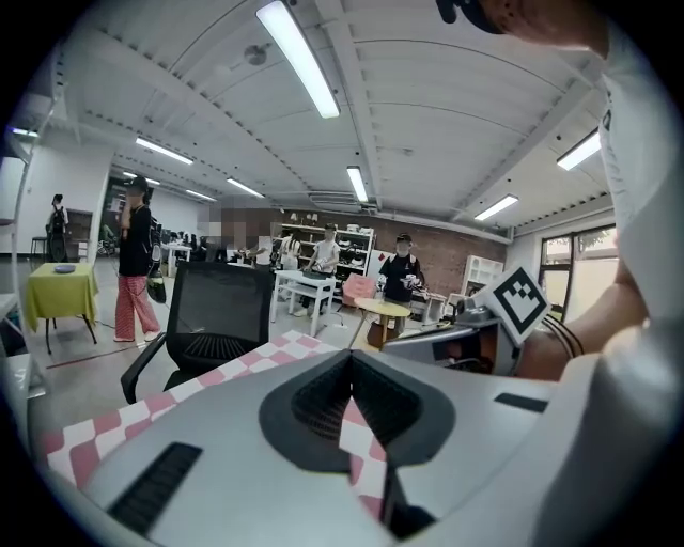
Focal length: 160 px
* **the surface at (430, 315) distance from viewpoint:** 12 ft
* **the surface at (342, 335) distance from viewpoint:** 8 ft
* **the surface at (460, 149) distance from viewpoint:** 5 ft
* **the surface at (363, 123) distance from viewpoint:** 5 ft
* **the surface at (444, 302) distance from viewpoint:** 11 ft
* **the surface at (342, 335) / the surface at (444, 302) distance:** 9 ft
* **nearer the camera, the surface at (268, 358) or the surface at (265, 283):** the surface at (268, 358)
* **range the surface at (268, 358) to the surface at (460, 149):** 9 ft
